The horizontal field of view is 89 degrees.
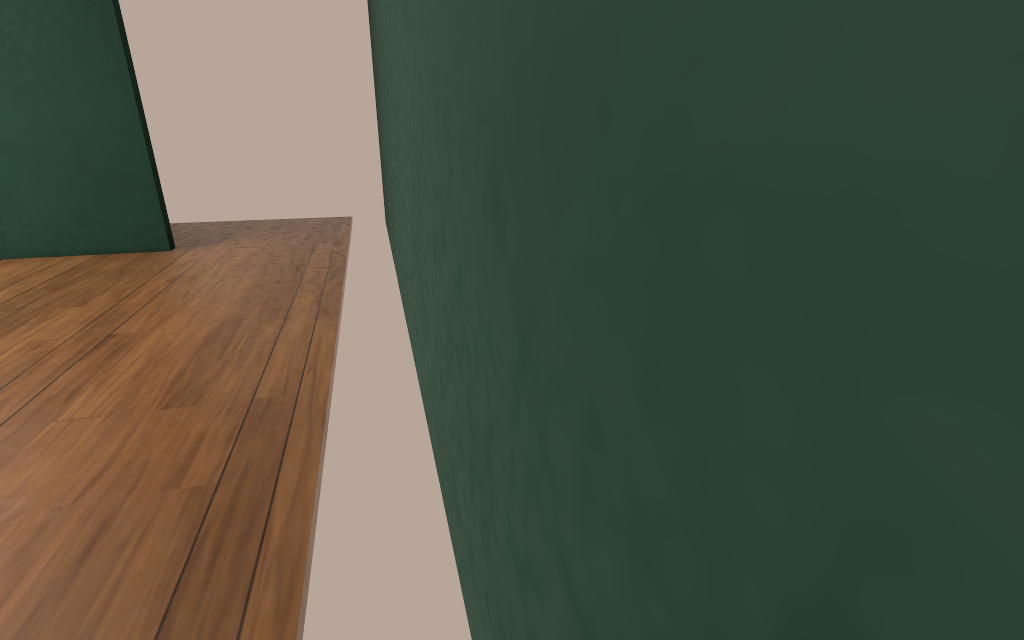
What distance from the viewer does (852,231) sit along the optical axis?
4.55 inches

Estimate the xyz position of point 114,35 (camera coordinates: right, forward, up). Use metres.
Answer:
(-2.424, 3.166, 1.735)

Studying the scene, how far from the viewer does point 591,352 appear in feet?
0.880

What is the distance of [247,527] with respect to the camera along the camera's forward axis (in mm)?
1171

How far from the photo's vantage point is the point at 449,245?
29.57 inches

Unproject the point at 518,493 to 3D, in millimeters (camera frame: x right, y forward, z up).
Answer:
(6, 460, -154)

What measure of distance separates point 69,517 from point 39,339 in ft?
4.634

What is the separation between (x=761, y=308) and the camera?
14.5 centimetres

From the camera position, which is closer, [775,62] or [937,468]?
[937,468]

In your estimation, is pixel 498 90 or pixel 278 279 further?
pixel 278 279

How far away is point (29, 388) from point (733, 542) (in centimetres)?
235.9

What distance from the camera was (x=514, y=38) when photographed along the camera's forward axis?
0.351m

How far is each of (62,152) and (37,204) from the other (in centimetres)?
38.7

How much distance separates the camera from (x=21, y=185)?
3.304 meters

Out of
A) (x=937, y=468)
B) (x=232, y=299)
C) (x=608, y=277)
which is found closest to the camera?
(x=937, y=468)

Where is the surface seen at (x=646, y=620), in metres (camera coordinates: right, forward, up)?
(0.060, 0.233, -0.135)

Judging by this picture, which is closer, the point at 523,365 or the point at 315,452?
the point at 523,365

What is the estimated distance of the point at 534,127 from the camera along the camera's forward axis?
326 millimetres

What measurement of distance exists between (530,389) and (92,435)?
1.691 m

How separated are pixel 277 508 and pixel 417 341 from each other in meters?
0.639

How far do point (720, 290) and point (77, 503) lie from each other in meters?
1.609

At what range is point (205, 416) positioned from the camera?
1.611 meters

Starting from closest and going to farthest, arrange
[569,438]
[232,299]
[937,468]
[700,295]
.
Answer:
[937,468]
[700,295]
[569,438]
[232,299]
